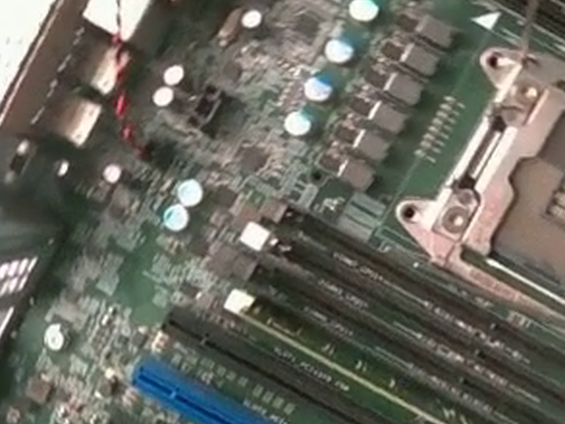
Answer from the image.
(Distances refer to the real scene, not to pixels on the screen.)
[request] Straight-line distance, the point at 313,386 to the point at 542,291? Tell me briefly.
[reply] Approximately 80 mm.
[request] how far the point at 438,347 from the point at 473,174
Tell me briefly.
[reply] I'd say 58 mm.
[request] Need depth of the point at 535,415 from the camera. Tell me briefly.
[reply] It's 239 mm away.
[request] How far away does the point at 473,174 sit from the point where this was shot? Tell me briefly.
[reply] It's roughly 239 mm from the lens.
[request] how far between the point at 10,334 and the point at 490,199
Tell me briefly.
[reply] About 163 mm, straight-line.
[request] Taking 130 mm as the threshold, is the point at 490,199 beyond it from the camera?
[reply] yes
